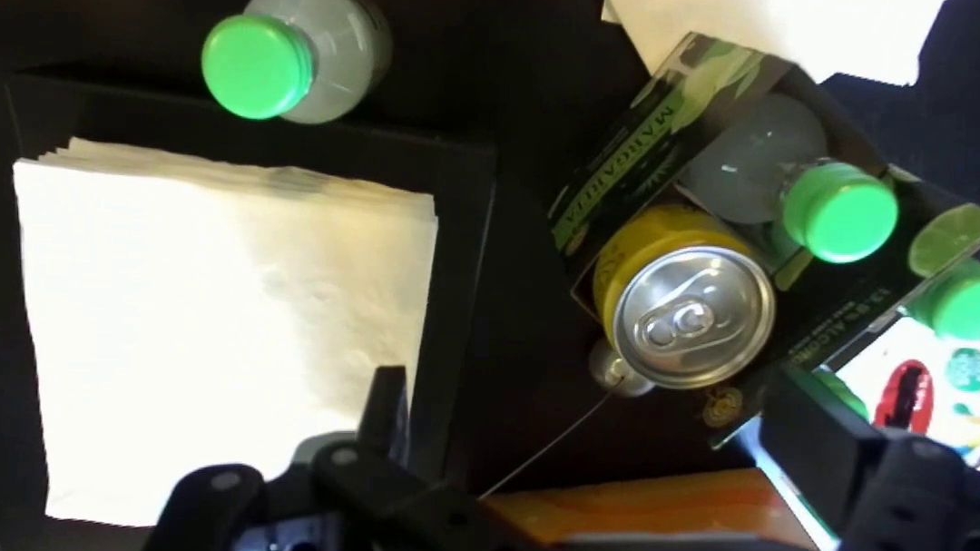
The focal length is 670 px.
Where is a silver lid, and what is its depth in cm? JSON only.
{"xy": [696, 303], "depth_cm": 22.8}
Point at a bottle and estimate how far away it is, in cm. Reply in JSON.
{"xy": [833, 221], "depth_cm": 19.4}
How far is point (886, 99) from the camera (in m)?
0.337
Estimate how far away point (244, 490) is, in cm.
10.5
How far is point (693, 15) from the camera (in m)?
0.316
